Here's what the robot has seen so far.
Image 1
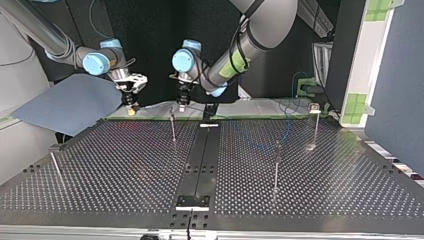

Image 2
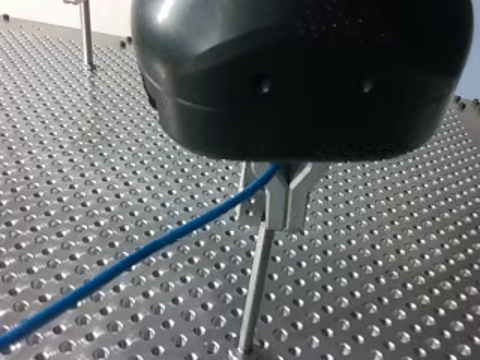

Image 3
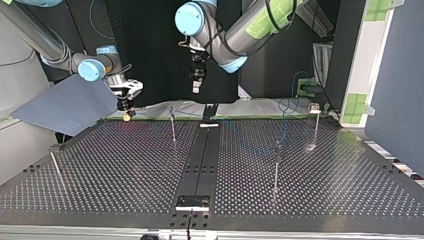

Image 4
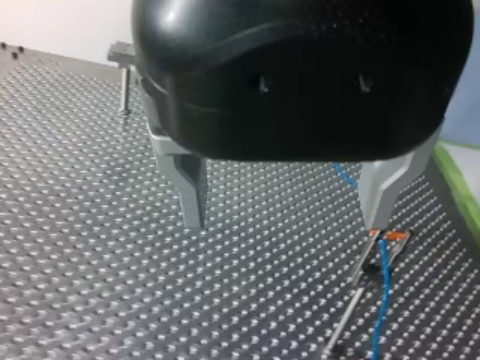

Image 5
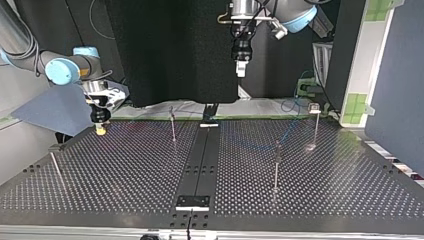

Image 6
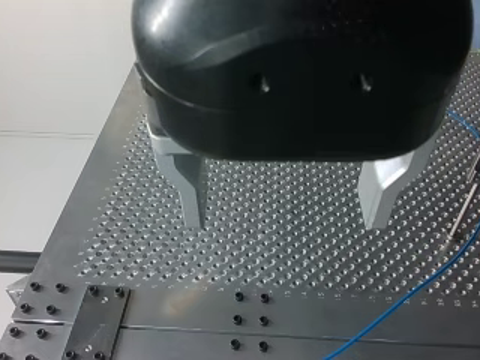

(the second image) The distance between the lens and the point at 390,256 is 0.367 meters.
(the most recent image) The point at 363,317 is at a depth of 0.515 meters.
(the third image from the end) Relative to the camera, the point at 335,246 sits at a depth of 0.583 meters.
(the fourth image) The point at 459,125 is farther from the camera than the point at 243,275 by 0.471 meters.
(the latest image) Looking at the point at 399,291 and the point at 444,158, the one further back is the point at 444,158.
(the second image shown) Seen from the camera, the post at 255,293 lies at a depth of 0.240 meters.
